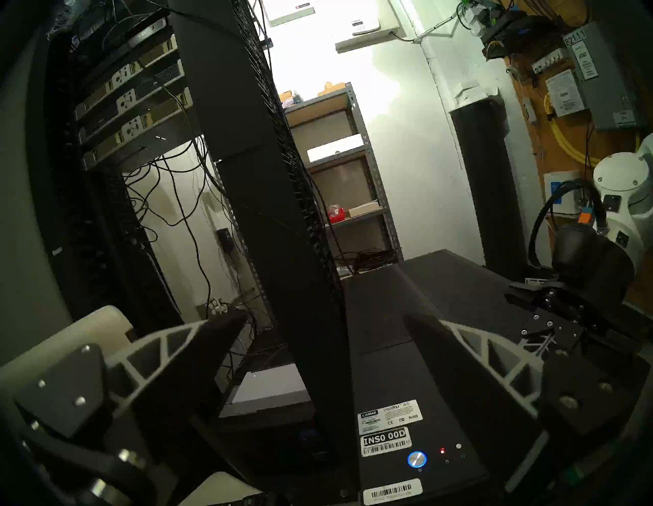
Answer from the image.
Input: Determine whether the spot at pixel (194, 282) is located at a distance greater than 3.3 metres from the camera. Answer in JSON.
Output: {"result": false}
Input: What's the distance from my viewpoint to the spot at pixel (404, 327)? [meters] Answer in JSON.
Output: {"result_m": 0.420}
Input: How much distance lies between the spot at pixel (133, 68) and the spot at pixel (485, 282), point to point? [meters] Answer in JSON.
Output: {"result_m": 1.042}
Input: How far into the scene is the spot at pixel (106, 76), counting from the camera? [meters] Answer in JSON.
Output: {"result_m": 0.564}
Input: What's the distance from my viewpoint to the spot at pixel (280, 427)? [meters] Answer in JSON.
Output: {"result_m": 0.730}
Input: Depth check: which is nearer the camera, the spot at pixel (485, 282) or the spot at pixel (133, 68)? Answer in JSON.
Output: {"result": "spot at pixel (485, 282)"}
